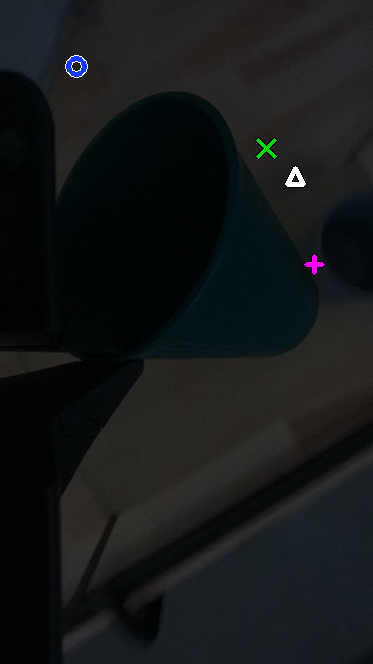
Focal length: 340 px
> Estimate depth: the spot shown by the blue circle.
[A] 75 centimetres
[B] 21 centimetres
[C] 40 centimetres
[C] 40 centimetres
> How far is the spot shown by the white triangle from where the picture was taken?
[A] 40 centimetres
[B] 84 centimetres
[A] 40 centimetres
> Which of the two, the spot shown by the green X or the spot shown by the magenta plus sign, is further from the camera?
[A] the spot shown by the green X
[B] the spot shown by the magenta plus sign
[A] the spot shown by the green X
